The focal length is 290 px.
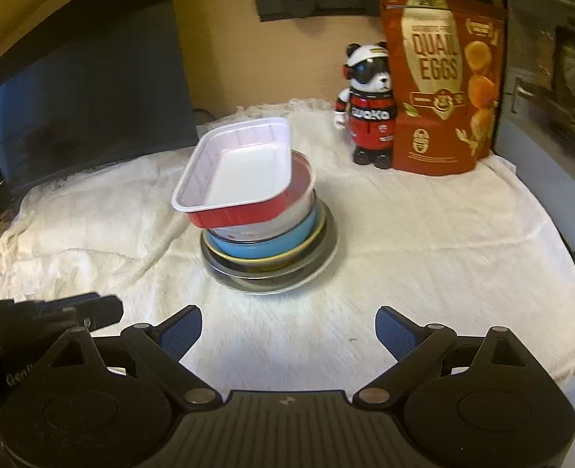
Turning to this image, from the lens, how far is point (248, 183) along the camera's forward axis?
0.334 m

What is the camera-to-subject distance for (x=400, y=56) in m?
0.391

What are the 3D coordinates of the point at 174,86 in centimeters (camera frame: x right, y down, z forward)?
(-21.5, -28.1, 48.2)

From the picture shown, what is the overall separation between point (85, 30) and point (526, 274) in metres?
0.901

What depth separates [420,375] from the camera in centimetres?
6.1

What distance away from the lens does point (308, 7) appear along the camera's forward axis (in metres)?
0.446

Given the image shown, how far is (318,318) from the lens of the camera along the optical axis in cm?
33.5

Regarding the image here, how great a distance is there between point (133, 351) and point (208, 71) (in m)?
0.658

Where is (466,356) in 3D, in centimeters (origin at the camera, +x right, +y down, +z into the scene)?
(5.5, 3.7, 7.3)

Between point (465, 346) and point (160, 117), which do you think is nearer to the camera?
point (465, 346)

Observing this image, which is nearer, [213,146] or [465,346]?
[465,346]

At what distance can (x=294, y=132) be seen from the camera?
59.4 cm

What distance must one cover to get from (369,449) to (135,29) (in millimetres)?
636

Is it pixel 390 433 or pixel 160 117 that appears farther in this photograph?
pixel 160 117

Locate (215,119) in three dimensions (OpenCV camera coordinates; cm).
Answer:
(-17.3, -27.6, 65.7)

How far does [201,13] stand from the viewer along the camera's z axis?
0.479 m

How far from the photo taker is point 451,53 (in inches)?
14.62

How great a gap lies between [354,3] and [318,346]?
58.9 centimetres

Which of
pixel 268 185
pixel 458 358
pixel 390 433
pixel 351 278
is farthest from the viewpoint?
pixel 351 278

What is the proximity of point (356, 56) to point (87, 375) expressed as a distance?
1.737 ft

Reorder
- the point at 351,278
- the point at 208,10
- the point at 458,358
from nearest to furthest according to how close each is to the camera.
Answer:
the point at 458,358 → the point at 351,278 → the point at 208,10

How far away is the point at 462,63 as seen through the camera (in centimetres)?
38.8

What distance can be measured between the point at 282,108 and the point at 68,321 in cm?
58.1
